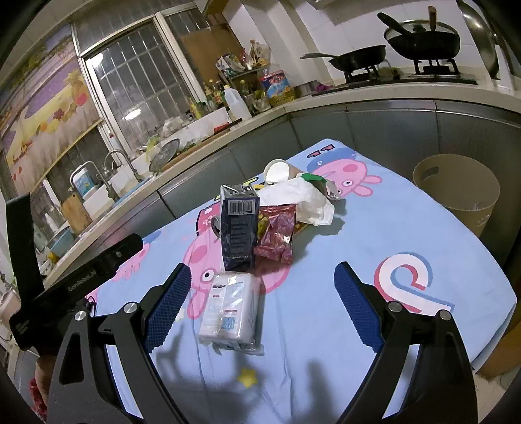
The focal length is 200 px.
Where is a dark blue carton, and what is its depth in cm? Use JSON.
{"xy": [238, 234], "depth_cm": 25.2}
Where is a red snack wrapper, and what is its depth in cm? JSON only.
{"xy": [276, 234], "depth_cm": 27.4}
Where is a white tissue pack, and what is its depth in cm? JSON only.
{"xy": [230, 309], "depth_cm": 21.5}
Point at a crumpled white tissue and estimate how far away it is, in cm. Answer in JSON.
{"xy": [303, 202], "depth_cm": 27.8}
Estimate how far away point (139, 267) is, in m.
0.46
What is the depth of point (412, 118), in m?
0.44
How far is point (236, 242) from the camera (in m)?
0.26
